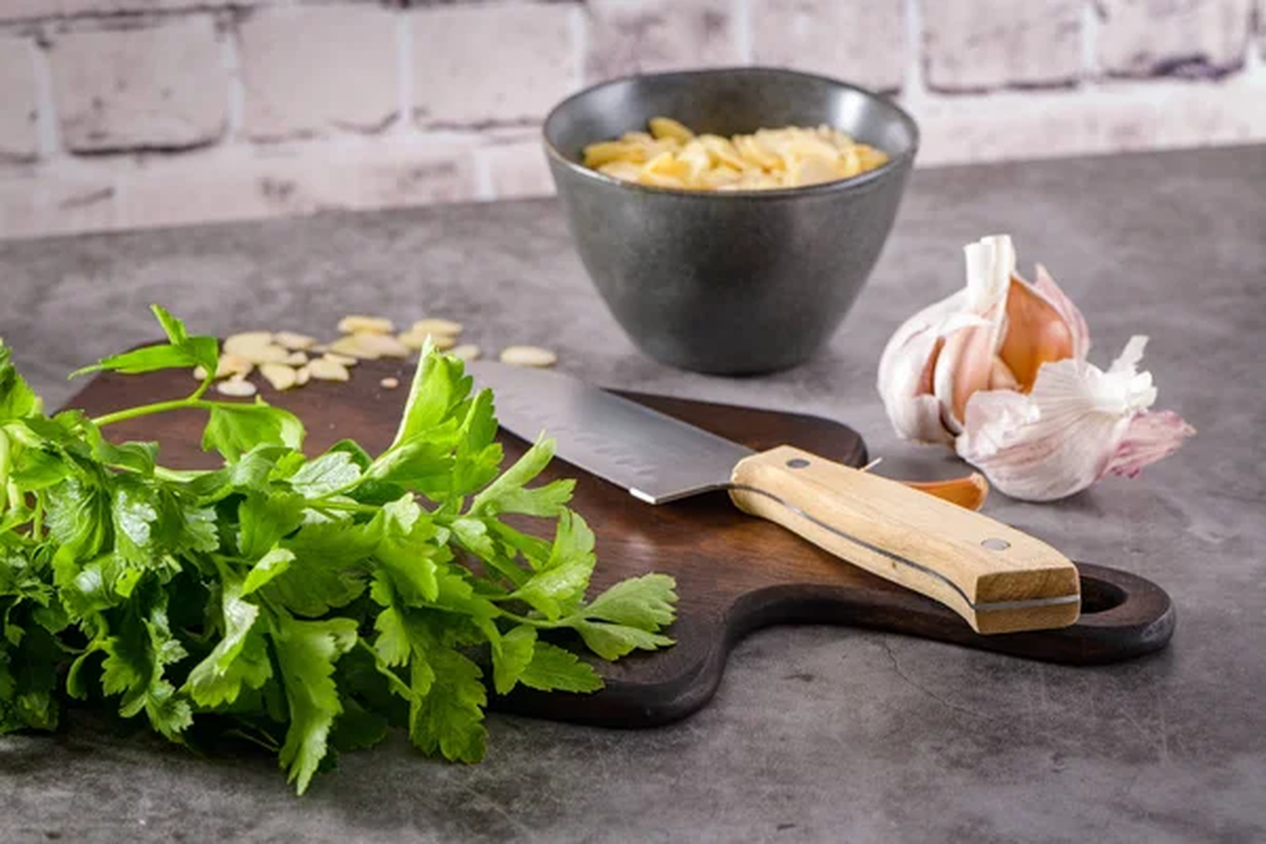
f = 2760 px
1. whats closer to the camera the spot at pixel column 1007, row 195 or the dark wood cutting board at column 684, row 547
the dark wood cutting board at column 684, row 547
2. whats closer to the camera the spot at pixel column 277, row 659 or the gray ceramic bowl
the spot at pixel column 277, row 659
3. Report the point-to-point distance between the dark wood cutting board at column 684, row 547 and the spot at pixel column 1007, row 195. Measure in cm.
approx. 42.1 centimetres
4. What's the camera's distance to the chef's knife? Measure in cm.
approx. 90.4 centimetres
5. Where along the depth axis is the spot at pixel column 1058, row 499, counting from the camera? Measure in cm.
approx. 96.7 centimetres
